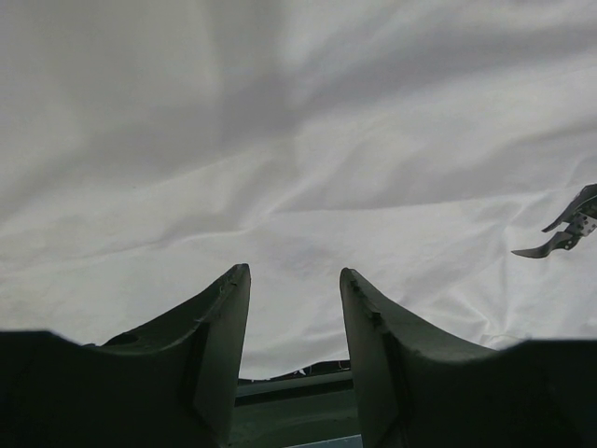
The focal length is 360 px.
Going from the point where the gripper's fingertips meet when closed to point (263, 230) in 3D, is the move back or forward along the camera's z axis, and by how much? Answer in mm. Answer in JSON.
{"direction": "forward", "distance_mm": 66}

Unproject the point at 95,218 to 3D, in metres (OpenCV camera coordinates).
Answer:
(-0.108, -0.005, 0.191)

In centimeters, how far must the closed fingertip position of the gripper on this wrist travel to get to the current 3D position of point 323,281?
10.7

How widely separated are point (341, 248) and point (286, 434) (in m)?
0.29

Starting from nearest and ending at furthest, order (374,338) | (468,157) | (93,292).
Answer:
(374,338) < (468,157) < (93,292)

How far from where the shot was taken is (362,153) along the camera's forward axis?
192mm

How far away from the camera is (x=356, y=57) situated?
16.0 centimetres

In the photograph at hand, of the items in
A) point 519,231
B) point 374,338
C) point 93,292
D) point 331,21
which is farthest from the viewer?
point 519,231

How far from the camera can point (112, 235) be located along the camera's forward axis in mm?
199

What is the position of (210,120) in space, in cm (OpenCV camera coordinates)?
(-4.2, -4.9, 16.8)

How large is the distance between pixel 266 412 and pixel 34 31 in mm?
365

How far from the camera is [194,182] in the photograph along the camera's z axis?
0.614 feet

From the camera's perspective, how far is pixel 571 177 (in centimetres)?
22.4

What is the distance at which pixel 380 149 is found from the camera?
192 millimetres

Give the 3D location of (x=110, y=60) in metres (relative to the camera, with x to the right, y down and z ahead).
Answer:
(-0.077, -0.068, 0.146)

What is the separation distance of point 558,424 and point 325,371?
0.34 m

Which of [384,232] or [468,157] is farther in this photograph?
[384,232]

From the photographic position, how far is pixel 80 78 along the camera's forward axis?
0.15m

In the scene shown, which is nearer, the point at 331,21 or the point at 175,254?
the point at 331,21

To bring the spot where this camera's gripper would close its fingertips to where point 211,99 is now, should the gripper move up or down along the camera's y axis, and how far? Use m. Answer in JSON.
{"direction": "up", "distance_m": 0.077}

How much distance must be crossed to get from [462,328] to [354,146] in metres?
0.22

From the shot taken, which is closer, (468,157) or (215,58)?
(215,58)

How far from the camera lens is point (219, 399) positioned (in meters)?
0.10

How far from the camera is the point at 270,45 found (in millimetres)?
152

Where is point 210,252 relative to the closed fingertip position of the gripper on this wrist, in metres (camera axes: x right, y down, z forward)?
(-0.052, -0.004, 0.070)

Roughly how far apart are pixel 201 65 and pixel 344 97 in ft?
0.21

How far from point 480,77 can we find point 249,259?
0.522 feet
